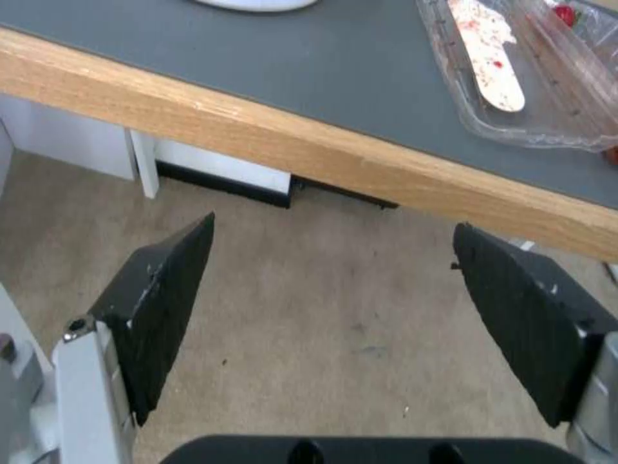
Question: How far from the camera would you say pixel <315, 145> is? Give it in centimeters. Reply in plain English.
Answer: Relative to the camera, pixel <315, 145> sits at a depth of 18.3 cm.

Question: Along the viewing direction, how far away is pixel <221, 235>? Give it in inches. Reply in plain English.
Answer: From the viewpoint of this photo, pixel <221, 235> is 36.9 in away.

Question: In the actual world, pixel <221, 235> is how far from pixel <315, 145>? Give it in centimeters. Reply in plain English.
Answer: The actual distance between pixel <221, 235> and pixel <315, 145> is close to 80.0 cm.

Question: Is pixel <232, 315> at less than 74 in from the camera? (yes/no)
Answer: yes

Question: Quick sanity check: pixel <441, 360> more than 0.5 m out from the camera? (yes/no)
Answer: yes

